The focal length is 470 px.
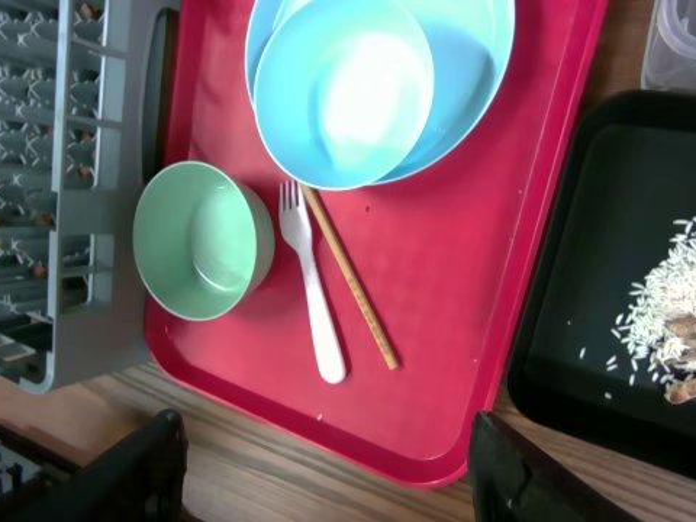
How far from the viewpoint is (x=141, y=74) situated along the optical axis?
14.42 inches

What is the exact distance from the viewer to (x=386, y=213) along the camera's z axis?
336 mm

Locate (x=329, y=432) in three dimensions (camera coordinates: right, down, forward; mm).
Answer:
(-14, 134, 367)

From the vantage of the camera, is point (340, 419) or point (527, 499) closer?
point (527, 499)

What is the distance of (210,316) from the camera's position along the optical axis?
0.351 metres

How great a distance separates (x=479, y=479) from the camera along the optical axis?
9.0 centimetres

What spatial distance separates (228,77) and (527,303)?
0.281 metres

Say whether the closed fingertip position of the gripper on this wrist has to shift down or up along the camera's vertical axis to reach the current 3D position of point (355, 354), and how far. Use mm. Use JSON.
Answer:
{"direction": "down", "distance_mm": 36}

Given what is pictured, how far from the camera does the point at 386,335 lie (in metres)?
0.346

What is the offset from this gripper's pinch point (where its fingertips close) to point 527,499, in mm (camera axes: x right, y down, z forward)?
(31, 0, -25)

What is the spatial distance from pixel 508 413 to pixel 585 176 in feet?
0.525

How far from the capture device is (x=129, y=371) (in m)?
0.455

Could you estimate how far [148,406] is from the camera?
449 millimetres

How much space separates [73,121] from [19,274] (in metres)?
0.236

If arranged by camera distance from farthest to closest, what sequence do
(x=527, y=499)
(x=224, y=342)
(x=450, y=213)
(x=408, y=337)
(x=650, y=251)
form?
(x=224, y=342) → (x=408, y=337) → (x=450, y=213) → (x=650, y=251) → (x=527, y=499)

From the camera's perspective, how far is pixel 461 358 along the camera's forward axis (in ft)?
1.069

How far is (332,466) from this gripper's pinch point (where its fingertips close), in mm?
309

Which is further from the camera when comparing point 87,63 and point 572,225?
point 87,63

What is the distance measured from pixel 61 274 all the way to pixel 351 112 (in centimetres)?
24.5

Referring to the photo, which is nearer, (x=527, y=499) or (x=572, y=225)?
(x=527, y=499)

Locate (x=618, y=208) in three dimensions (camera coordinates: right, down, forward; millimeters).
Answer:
(158, -31, 281)

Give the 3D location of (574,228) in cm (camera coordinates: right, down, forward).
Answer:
(13.7, -2.0, 29.0)

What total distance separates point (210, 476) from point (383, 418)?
0.617 feet

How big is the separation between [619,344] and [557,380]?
0.043 metres

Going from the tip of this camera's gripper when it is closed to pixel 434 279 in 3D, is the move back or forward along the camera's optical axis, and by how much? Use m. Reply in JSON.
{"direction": "forward", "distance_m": 0.233}

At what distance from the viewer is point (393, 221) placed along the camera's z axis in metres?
0.334

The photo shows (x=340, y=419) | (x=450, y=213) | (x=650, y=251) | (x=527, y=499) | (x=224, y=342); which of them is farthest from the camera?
(x=224, y=342)
